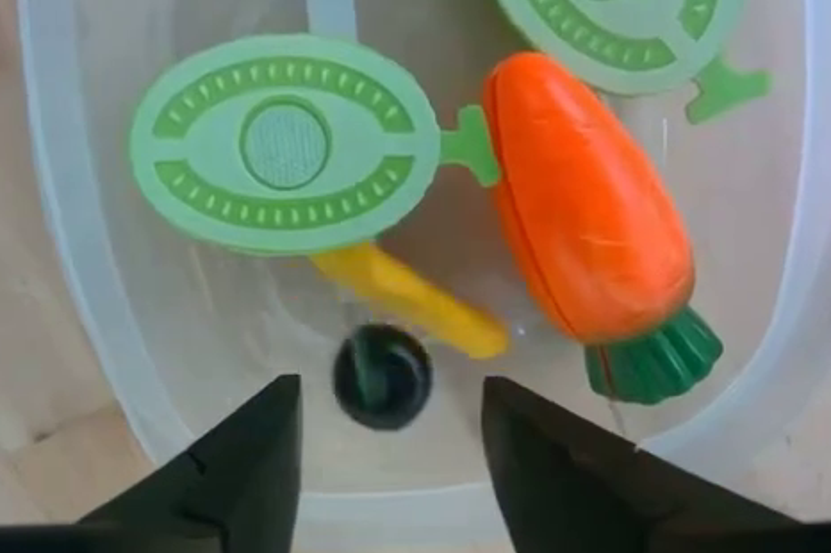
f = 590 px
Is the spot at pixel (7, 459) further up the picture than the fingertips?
Nope.
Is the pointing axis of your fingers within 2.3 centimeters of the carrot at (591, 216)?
Nope.
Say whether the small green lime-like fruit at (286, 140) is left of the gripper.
Yep.
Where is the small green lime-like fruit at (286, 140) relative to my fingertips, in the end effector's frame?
Left: 2.6 centimeters, up: 4.3 centimeters, forward: 4.0 centimeters.
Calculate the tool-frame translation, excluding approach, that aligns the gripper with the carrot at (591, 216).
Right: 4.2 centimeters, up: 2.8 centimeters.
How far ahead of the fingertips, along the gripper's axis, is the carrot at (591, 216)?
Around 3.3 centimeters.
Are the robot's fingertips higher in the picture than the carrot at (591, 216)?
Nope.
